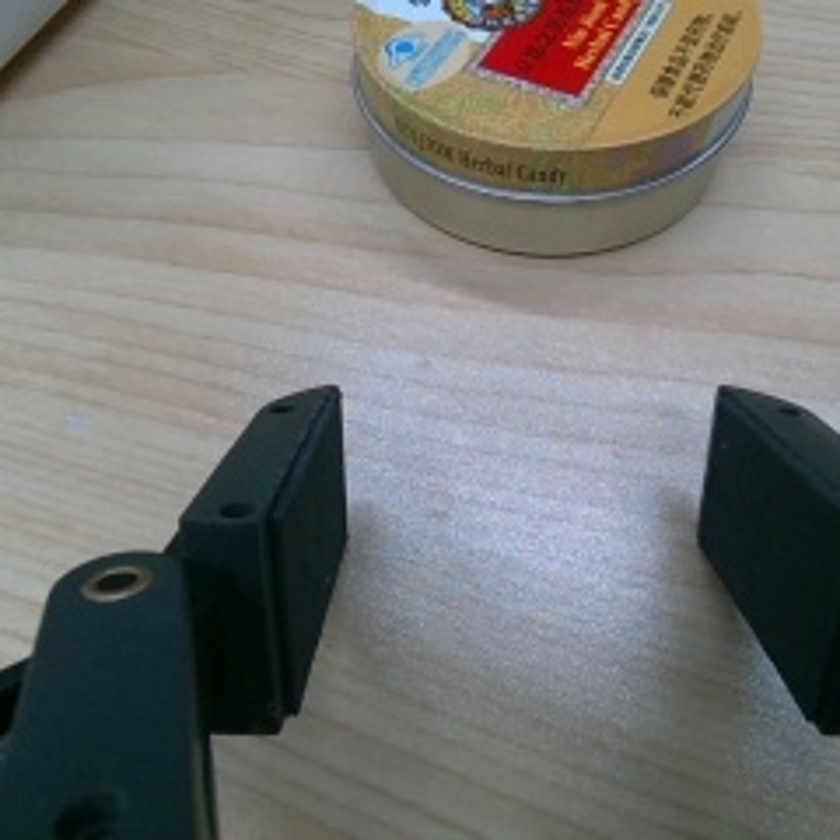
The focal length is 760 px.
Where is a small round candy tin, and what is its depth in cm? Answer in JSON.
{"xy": [554, 120], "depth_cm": 11.7}
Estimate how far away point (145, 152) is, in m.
0.149
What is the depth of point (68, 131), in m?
0.152
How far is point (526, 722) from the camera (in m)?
0.097
